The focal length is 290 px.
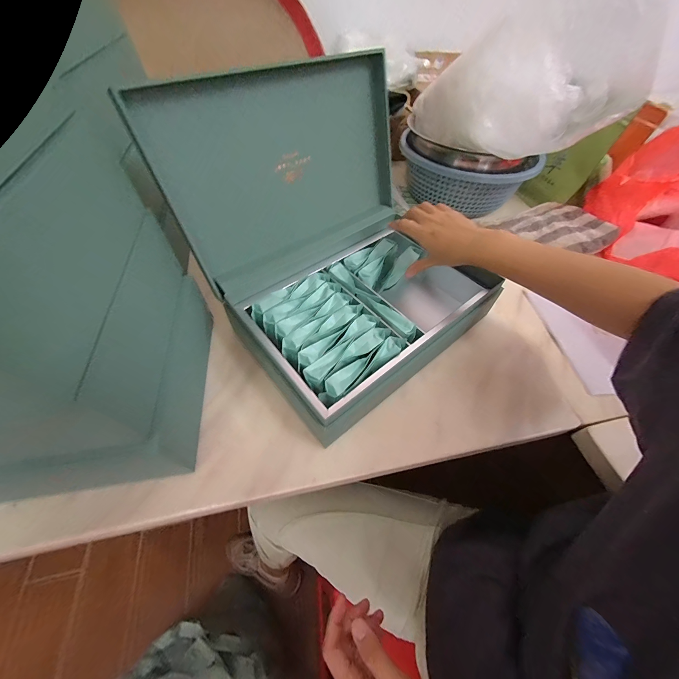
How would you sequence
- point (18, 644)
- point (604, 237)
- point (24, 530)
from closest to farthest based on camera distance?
point (24, 530)
point (604, 237)
point (18, 644)

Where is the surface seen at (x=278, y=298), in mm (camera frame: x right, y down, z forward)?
(-90, -61, 423)

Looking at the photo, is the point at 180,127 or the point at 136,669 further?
the point at 136,669

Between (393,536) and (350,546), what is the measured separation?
0.236 feet

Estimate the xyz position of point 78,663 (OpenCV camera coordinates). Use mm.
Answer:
(-695, 863, 762)

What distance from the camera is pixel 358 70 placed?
396mm

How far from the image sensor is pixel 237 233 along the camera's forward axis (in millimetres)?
408

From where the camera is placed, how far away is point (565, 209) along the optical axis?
24.90 inches

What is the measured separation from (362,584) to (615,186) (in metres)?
0.88

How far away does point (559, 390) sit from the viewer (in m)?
0.42

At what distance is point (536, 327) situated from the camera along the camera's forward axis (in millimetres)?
485

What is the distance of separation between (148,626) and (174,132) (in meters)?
1.06

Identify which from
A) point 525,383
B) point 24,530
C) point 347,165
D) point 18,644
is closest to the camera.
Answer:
point 24,530

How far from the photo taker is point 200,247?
0.37 meters

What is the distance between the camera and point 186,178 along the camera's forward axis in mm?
339

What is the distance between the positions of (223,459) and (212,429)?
0.132ft

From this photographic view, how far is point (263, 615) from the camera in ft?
2.45

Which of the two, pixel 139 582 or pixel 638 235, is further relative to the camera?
pixel 139 582

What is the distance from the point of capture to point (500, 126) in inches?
18.27

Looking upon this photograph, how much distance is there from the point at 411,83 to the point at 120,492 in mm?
1163

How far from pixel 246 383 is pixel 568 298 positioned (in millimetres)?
433

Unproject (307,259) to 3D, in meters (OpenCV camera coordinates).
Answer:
(-0.054, -0.134, 0.479)

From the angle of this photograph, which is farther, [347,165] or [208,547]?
[208,547]
